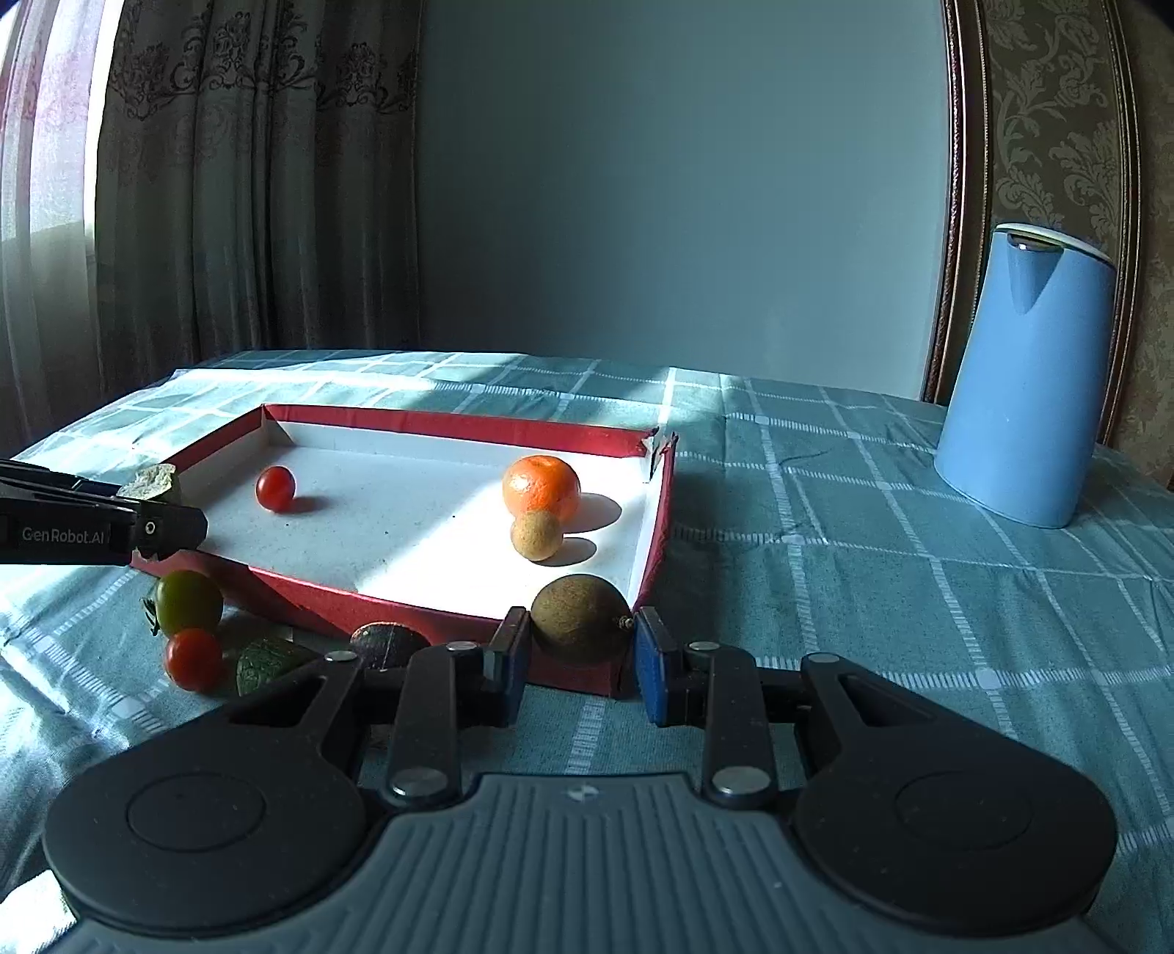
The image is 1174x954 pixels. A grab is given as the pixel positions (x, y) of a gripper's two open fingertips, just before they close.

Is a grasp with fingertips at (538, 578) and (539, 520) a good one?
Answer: No

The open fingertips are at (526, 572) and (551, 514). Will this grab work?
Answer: No

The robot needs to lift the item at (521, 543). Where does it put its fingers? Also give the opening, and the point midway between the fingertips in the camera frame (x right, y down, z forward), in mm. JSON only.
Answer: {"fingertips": [[476, 561], [595, 533]], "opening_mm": 66, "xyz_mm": [-22, 29, 279]}

